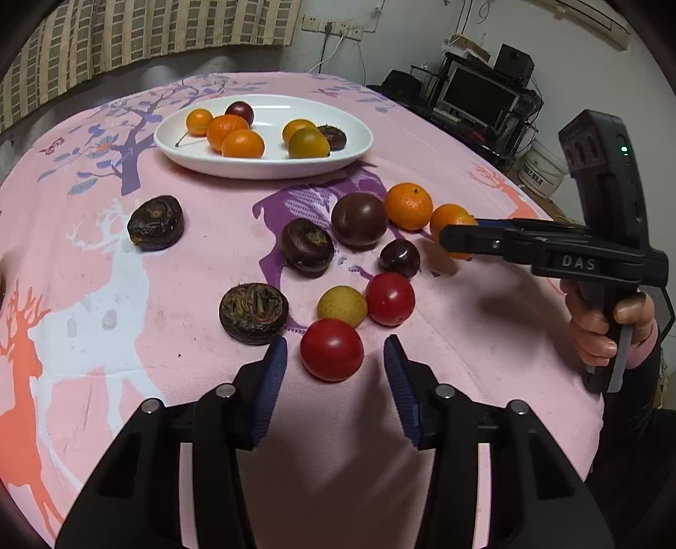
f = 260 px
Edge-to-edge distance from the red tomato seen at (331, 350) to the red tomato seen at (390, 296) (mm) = 26
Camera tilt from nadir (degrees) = 40
